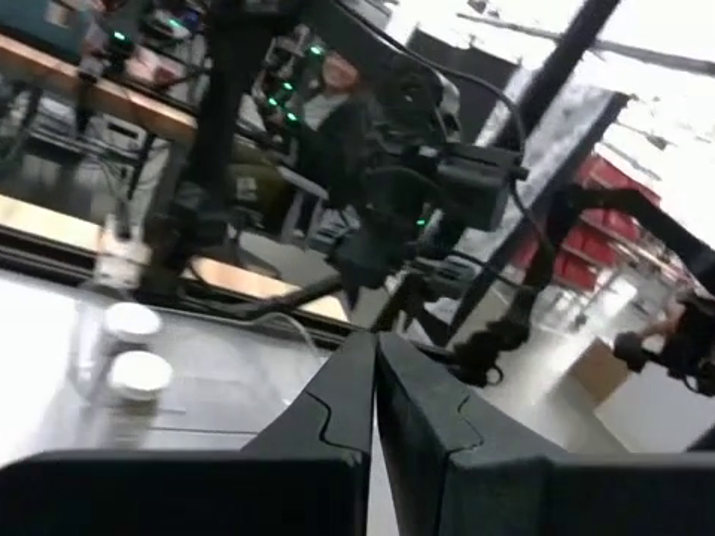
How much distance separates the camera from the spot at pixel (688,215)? Somewhere near 385.5 centimeters.
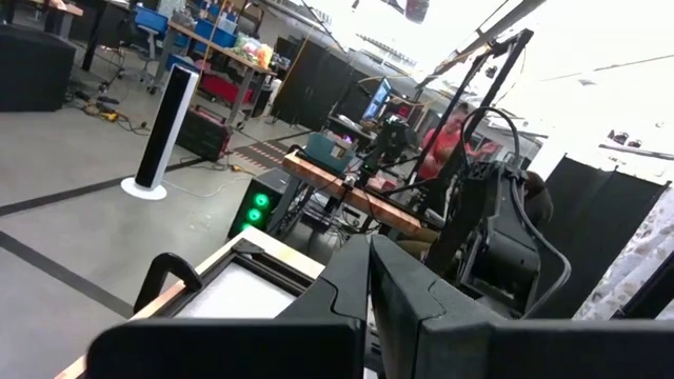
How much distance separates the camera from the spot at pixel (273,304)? Somewhere near 65.4 centimeters.
